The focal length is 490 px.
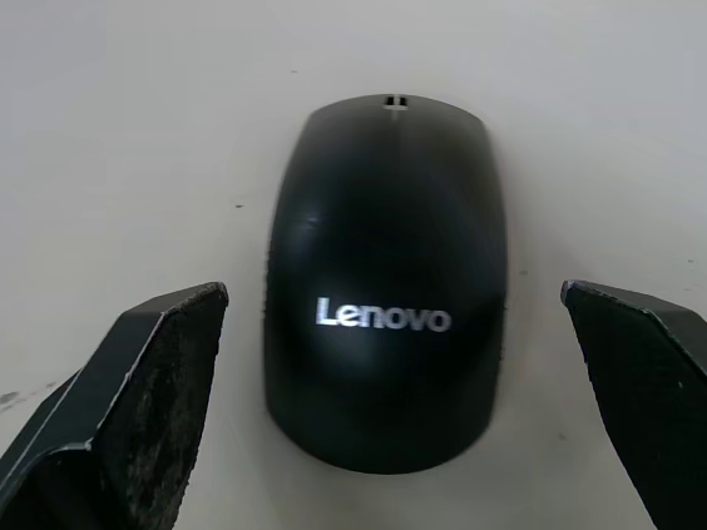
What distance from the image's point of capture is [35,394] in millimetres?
110

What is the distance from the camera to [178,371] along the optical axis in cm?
7.4

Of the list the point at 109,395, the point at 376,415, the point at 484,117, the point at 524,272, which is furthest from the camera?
the point at 484,117

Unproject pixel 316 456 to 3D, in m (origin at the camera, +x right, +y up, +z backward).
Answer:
(-0.008, -0.040, -0.101)

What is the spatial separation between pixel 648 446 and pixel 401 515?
4.6 cm

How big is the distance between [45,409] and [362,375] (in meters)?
0.054

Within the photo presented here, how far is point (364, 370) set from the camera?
0.313ft

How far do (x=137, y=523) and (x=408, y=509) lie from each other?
54 mm

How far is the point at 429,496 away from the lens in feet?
0.317

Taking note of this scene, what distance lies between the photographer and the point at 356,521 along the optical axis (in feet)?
0.310

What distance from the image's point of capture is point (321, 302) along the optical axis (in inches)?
3.84

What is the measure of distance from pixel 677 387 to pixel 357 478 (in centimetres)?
6.1

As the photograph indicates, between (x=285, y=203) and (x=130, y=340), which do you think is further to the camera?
(x=285, y=203)

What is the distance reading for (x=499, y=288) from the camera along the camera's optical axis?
0.331 ft

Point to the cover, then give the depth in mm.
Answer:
[384,308], 97 mm

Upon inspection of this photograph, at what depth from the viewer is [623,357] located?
7.9cm

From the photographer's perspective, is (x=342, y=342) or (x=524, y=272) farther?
(x=524, y=272)

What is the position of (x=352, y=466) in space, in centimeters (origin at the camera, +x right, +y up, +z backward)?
(0.0, -4.1, -9.9)
